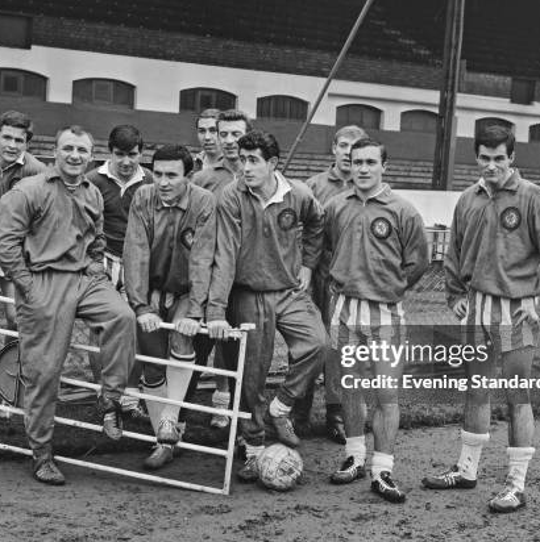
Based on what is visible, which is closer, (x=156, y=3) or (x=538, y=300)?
(x=538, y=300)

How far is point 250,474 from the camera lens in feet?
20.1

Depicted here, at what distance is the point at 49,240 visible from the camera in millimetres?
5912

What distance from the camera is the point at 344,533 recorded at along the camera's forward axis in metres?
5.26

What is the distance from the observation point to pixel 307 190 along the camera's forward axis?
249 inches

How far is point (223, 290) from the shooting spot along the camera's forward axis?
5.99 meters

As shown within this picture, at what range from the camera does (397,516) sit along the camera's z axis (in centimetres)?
558

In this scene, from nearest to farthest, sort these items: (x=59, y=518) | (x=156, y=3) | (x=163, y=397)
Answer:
1. (x=59, y=518)
2. (x=163, y=397)
3. (x=156, y=3)

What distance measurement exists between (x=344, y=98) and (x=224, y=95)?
3396mm

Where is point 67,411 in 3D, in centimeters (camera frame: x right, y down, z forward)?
(-146, 101, 722)

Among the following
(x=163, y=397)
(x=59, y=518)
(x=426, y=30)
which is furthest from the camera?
(x=426, y=30)

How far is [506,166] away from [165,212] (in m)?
2.11

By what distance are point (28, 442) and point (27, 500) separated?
871mm

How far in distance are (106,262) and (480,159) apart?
9.54 feet

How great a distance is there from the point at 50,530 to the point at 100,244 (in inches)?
74.5

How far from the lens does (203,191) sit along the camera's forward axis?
251 inches

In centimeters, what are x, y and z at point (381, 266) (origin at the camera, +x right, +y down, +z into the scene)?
(66, -3, 598)

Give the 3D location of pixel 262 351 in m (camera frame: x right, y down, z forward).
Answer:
(-0.04, 0.49, 6.13)

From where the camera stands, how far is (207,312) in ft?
19.7

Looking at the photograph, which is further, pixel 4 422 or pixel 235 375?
pixel 4 422

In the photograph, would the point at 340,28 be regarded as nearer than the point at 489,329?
No

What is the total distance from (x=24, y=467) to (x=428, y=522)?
2467mm

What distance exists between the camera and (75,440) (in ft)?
21.9
